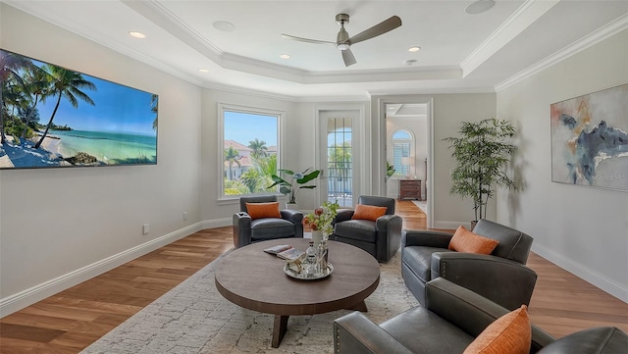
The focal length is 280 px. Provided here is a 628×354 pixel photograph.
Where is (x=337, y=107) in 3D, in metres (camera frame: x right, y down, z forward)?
(0.51, -1.54, 6.21)

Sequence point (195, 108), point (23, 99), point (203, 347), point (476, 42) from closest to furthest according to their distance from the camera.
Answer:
1. point (203, 347)
2. point (23, 99)
3. point (476, 42)
4. point (195, 108)

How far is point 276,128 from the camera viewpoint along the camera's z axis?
244 inches

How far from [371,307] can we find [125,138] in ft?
11.5

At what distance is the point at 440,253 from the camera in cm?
228

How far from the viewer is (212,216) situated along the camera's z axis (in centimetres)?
542

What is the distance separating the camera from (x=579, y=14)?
260 cm

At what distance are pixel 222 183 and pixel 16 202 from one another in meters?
3.14

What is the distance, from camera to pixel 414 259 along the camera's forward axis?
2.64 m

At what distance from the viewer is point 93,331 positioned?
2.19 metres

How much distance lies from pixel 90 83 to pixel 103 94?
17cm

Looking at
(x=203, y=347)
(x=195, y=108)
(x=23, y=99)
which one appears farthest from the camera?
(x=195, y=108)

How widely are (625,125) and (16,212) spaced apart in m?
5.69

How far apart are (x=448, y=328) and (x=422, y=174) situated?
8.64 m

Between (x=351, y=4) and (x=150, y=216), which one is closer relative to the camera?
(x=351, y=4)

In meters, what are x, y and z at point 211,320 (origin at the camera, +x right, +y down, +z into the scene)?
(-0.85, 1.19, 2.34)

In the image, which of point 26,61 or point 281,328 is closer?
point 281,328

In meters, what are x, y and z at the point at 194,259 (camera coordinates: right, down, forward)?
(-1.60, 1.11, 3.78)

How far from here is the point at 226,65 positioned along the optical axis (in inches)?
169

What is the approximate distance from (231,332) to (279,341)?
0.42 m

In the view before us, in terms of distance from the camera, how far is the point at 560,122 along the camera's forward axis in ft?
11.6

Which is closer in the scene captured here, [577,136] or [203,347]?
[203,347]

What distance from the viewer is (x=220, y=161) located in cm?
545
